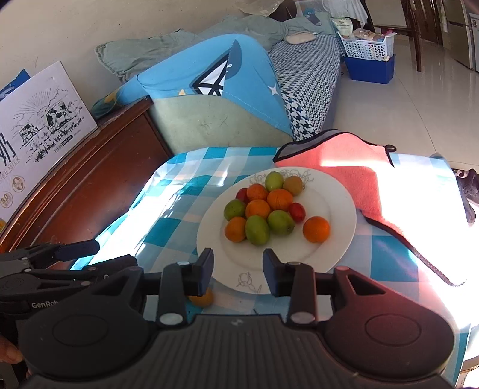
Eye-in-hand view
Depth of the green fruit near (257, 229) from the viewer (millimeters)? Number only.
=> 249
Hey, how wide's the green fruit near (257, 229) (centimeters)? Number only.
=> 2.7
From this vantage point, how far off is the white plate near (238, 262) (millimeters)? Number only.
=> 253
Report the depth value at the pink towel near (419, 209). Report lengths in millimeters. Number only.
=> 202
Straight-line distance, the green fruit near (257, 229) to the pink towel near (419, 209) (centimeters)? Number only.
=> 20.6
